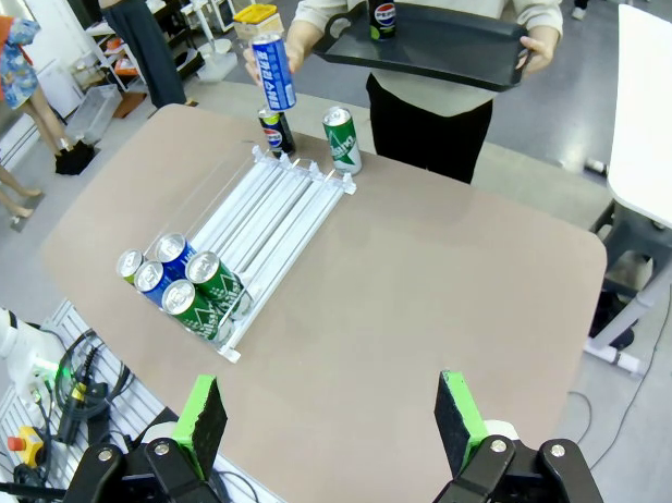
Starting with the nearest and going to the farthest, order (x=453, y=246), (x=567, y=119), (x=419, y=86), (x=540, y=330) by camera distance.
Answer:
(x=540, y=330)
(x=453, y=246)
(x=419, y=86)
(x=567, y=119)

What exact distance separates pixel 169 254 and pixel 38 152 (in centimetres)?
375.4

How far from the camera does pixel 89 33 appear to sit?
2.350m

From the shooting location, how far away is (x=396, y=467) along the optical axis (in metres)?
0.462

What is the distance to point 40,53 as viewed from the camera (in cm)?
259.5

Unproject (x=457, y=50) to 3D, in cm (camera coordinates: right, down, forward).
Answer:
(19.9, -33.0, 56.8)

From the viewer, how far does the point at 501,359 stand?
509 millimetres

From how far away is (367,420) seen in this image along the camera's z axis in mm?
504

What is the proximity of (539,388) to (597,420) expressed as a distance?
1096 millimetres

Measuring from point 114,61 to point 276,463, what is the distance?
10.936ft

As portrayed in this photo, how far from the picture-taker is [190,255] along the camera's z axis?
1.855ft

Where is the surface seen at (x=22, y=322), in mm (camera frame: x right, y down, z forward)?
(-758, 169, 727)

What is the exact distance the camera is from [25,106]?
2.076 m

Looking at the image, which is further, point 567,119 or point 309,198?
point 567,119

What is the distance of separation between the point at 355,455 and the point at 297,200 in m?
0.452

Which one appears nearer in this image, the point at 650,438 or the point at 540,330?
the point at 540,330

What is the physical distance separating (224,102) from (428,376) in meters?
2.505

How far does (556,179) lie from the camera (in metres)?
1.718

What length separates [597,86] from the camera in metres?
2.028

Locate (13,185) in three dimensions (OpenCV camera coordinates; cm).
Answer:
(-256.5, -53.2, 236.0)

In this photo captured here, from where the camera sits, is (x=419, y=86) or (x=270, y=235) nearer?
(x=270, y=235)

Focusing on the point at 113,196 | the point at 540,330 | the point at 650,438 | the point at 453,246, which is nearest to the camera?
the point at 540,330

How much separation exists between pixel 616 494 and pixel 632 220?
1.022 m
